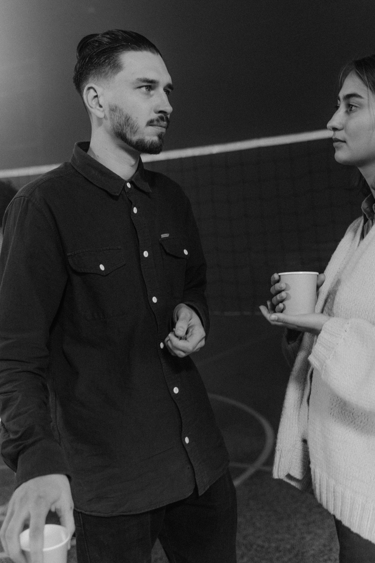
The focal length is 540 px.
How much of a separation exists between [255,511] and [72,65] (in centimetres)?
313

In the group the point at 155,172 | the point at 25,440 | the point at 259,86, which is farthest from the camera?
the point at 259,86

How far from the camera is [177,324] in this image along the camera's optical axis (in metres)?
1.38

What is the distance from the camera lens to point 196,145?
4047mm

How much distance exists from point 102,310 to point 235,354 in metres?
3.03

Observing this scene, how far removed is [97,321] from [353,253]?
2.23ft

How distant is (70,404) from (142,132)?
737 mm

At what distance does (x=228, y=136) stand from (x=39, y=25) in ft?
4.92

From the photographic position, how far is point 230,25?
139 inches

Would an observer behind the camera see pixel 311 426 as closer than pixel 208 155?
Yes

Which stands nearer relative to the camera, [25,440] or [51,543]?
[51,543]

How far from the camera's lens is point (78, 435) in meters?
1.36

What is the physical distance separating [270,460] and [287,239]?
1519mm

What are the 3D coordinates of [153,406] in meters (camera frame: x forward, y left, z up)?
(1.39, 0.09, -0.32)

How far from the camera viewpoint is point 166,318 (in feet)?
4.82

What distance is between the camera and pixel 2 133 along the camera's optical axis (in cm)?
427

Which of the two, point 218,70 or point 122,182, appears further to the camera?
point 218,70

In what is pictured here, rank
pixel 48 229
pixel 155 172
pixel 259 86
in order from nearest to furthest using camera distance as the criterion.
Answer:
pixel 48 229 → pixel 155 172 → pixel 259 86

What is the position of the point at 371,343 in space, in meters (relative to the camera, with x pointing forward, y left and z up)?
(1.16, -0.39, -0.13)

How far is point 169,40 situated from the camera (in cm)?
362

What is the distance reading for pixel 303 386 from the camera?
1.46 m

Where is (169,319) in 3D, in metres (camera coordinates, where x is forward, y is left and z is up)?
(1.49, 0.05, -0.10)

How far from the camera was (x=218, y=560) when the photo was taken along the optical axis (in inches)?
59.5
